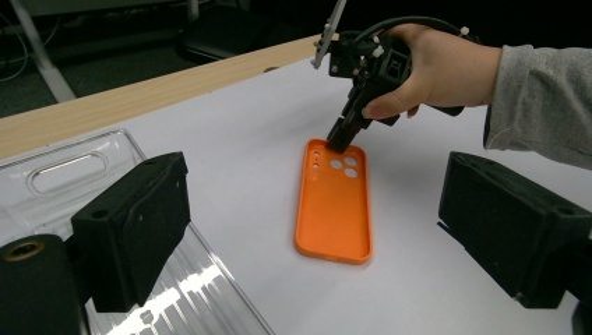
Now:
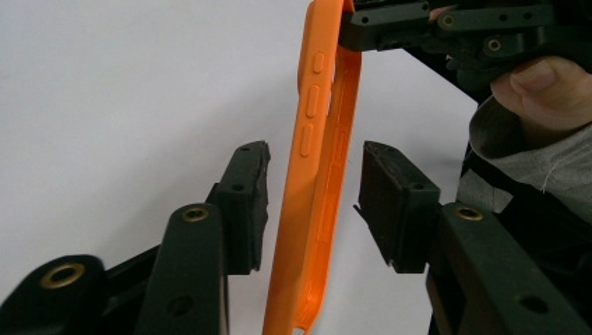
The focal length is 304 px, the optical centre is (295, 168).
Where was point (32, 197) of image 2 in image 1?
[281, 233]
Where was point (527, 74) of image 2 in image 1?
moved
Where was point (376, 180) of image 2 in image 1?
on the gripper
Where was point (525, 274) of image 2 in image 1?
on the gripper
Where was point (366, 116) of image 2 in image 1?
hidden
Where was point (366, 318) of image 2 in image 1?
out of view
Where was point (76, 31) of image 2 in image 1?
[291, 132]
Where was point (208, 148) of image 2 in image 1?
[377, 211]
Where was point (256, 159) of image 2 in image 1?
on the gripper
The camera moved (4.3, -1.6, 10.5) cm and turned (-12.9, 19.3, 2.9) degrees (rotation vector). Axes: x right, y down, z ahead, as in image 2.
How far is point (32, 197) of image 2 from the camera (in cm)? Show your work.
Match in image 1: (281, 233)
Lens distortion: small
With the camera's turn undone = (281, 233) rotated by (12.9, -19.3, -2.9) degrees = (176, 169)
Shift in x = 176 - 32 = 144 px
Pixels from centre = 176 - 295 = -119 px
Depth = (focal length * move right - pixels from centre * move ahead) / shift = (304 * 4.3 - (-119) * 10.5) / 144 = (1307.2 - (-1249.5)) / 144 = 2556.7 / 144 = 17.8 cm
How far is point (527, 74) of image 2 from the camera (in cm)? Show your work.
Match in image 1: it moved, so can't triangulate
Estimated depth ≈ 13.5 cm
